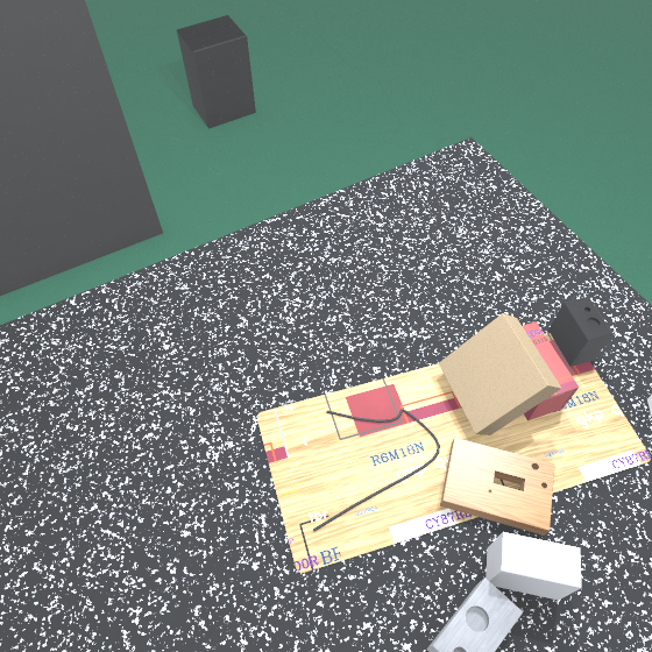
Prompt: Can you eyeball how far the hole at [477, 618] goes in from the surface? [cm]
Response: 0.8

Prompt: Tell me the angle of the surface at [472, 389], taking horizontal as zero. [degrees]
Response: 48

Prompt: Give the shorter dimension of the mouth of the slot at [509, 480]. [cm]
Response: 1.6

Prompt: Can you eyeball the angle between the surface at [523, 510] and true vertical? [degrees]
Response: 90

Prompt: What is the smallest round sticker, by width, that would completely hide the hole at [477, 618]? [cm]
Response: 2.3

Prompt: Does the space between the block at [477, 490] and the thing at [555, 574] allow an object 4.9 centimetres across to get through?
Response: No

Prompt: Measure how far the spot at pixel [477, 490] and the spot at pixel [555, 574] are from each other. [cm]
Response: 12.3

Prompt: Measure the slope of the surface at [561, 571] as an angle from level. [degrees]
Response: 0

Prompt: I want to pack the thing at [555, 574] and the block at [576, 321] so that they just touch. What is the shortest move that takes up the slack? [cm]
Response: 26.0

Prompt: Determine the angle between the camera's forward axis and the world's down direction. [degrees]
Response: 34

